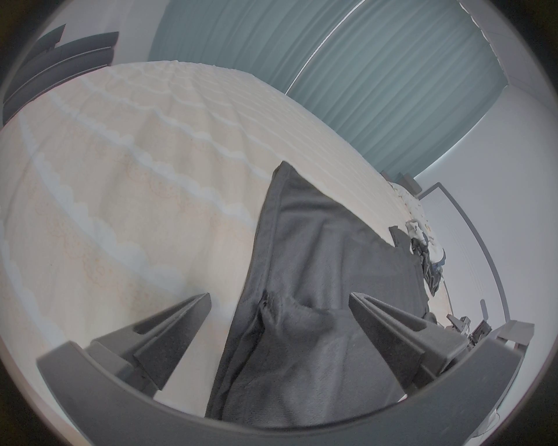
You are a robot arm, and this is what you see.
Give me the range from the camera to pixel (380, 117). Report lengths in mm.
1077 millimetres from the camera.

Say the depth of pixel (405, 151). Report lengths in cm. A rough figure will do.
Maybe 126 centimetres.

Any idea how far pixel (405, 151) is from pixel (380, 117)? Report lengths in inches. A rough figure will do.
21 inches

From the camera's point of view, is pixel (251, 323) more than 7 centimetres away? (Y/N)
Y

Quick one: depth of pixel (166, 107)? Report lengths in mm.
Its depth is about 155 millimetres.

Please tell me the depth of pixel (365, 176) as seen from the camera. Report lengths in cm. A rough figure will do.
That's 61 centimetres.

